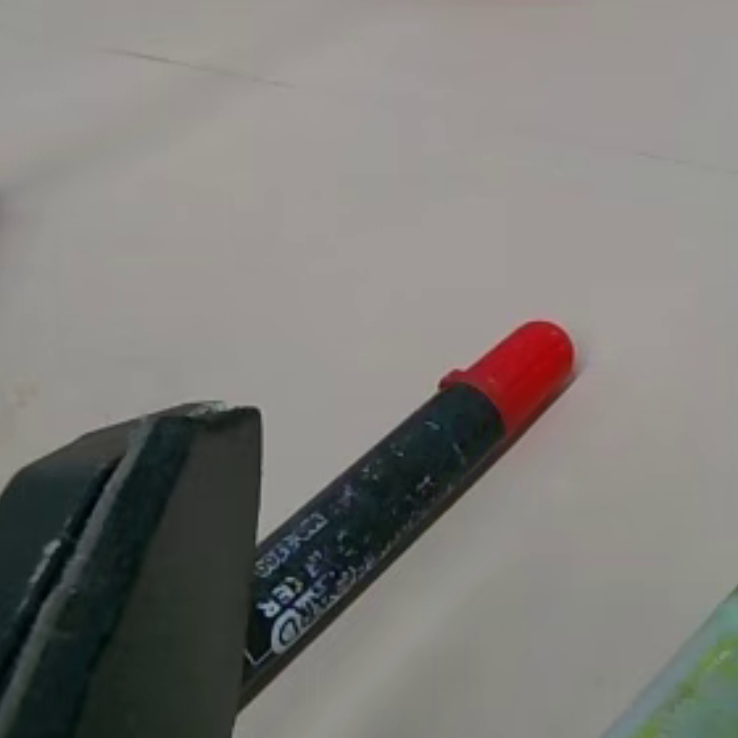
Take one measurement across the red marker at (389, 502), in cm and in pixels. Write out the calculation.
Real span ≈ 1.9 cm
Edge pixels: (352, 464), (420, 534)
Span in the image = √((420 - 352)² + (534 - 464)²) = 98 px
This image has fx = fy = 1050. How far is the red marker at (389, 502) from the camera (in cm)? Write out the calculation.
Depth = focal length · real span / span in the image = 1050 · 1.9 / 98 = 20.4 cm
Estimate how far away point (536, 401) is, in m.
0.235
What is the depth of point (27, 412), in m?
0.244
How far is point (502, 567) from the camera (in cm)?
20.7
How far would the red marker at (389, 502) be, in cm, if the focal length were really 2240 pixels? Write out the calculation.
Depth = focal length · real span / span in the image = 2240 · 1.9 / 98 = 43.4 cm
